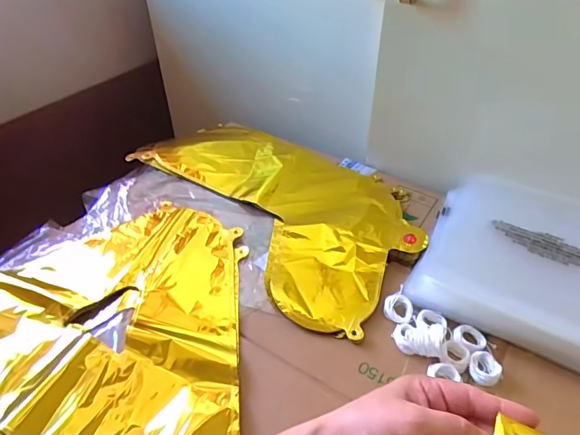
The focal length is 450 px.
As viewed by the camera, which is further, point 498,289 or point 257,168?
point 257,168

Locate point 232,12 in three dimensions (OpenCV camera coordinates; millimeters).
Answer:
(-110, -390, 849)

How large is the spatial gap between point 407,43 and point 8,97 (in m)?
1.006

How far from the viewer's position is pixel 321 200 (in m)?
0.576

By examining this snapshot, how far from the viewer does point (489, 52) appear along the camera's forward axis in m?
0.667

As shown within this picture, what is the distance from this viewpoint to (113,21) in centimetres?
106.5

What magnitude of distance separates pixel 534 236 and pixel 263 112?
61.6cm

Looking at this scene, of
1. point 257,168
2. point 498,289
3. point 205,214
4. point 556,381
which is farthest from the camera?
point 257,168

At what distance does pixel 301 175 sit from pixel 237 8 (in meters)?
0.428

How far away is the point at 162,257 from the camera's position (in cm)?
50.0

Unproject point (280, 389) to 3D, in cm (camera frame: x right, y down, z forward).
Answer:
(-0.8, 14.8, 38.3)

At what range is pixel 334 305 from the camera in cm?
44.8

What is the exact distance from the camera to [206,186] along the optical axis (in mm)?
614

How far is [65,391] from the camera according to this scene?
0.383 m

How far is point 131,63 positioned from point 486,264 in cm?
102.8

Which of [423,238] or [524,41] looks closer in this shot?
[423,238]

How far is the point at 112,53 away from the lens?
1127 millimetres

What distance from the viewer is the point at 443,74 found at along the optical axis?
2.229 feet

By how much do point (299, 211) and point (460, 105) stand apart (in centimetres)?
32.7

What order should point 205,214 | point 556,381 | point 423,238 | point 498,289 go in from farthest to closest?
point 205,214 → point 423,238 → point 498,289 → point 556,381

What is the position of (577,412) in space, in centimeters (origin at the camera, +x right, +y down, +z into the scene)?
(23.9, 16.2, 37.1)

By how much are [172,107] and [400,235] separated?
662 mm

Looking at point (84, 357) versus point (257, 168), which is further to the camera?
point (257, 168)
